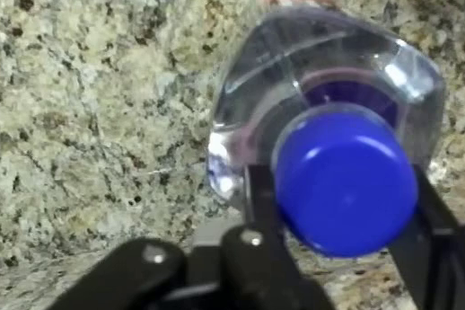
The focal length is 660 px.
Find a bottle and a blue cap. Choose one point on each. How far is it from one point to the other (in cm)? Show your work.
Bottle: pixel (330, 96), depth ≈ 16.5 cm
Blue cap: pixel (346, 179), depth ≈ 13.8 cm
Gap across the image ≈ 2.0 cm
Depth gap = 16.5 - 13.8 = 2.7 cm
Straight-line distance = √(gap across the image² + depth gap²) = √(2.0² + 2.7²) = 3.4 cm
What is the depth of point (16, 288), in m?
0.329
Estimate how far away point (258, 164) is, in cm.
17.8
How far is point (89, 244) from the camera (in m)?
0.352
